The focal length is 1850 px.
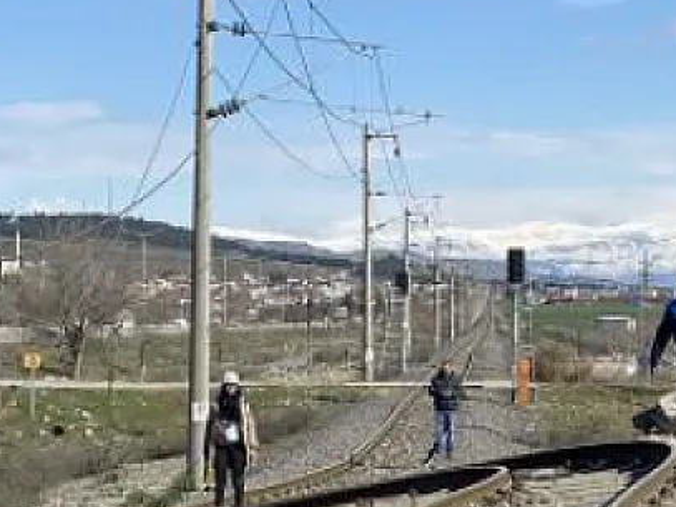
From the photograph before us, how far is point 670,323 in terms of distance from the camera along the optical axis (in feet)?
63.3

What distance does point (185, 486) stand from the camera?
1032 inches

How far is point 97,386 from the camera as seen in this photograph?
214 feet

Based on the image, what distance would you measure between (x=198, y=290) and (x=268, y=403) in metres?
26.5

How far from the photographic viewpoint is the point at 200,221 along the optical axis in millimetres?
27446

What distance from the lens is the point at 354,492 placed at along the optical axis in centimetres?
1897

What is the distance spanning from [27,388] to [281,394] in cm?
989

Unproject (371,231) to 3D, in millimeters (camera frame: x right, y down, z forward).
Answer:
(1251, -804, 69510)

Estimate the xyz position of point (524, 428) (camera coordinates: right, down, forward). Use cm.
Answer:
(394, 370, 3902)

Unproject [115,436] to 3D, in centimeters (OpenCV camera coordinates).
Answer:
(-586, 483, 4943)

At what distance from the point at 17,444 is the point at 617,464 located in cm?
2779

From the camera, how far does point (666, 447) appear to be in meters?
21.0

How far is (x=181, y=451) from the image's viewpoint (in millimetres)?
40268

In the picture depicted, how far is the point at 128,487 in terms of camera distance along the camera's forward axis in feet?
97.8

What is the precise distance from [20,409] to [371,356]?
1396cm

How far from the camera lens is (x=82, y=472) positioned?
36.6 meters
